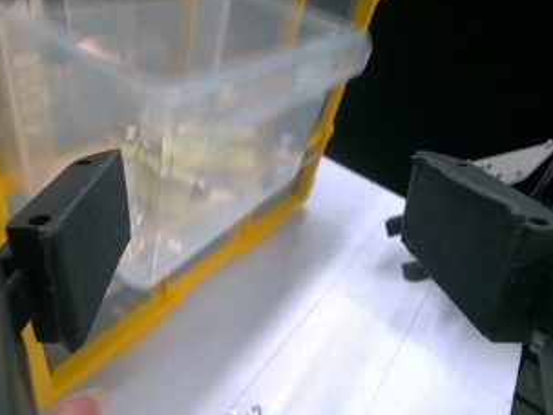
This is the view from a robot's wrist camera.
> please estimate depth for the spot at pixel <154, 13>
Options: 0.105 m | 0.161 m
0.161 m
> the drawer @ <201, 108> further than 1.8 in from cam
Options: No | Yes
Yes
